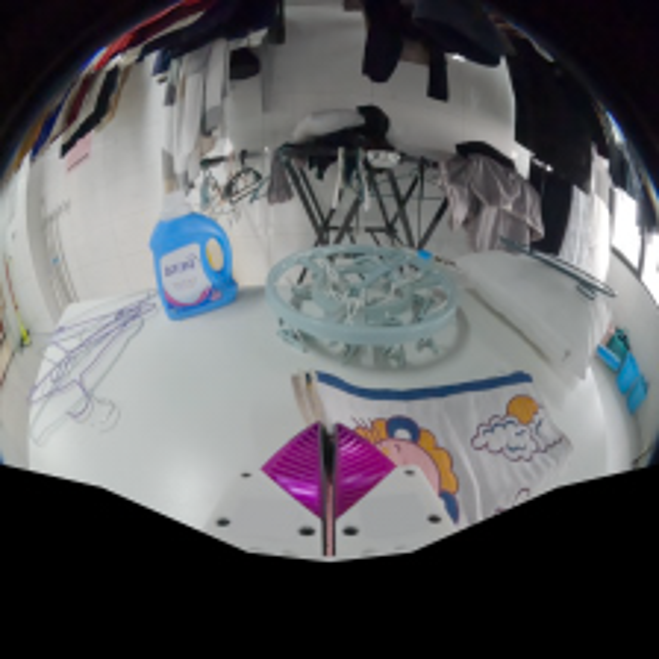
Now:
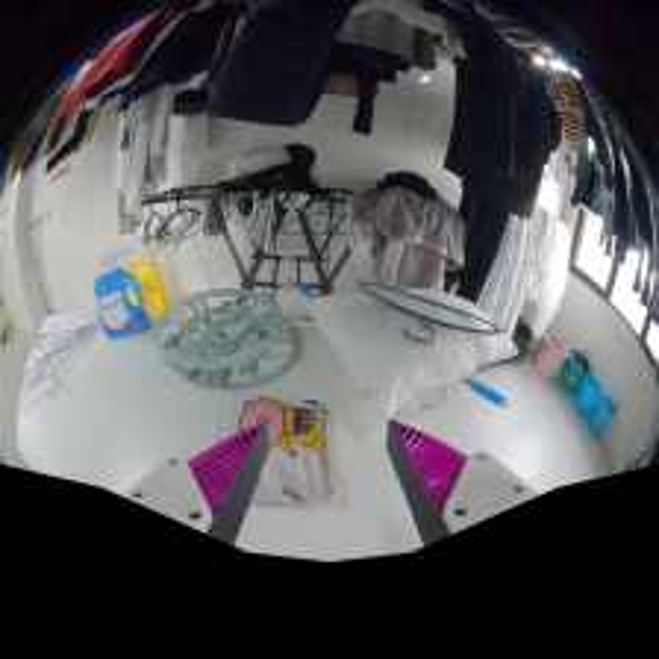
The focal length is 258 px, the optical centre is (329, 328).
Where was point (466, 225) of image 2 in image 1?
[540, 197]
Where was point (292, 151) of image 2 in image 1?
[366, 113]
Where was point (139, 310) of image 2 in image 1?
[225, 273]
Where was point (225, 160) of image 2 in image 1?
[282, 125]
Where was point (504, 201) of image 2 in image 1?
[570, 177]
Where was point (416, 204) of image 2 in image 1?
[501, 172]
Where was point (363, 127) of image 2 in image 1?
[440, 95]
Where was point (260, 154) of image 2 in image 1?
[330, 115]
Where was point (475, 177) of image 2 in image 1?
[546, 152]
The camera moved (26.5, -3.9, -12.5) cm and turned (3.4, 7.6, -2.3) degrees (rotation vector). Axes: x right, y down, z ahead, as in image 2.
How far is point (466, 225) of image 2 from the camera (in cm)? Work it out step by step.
Same point in image 1: (540, 197)
Lens distortion: too large to triangulate
Estimated depth ≈ 112.0 cm
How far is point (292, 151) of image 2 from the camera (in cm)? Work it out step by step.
Same point in image 1: (366, 113)
Lens distortion: too large to triangulate
Estimated depth ≈ 102.9 cm
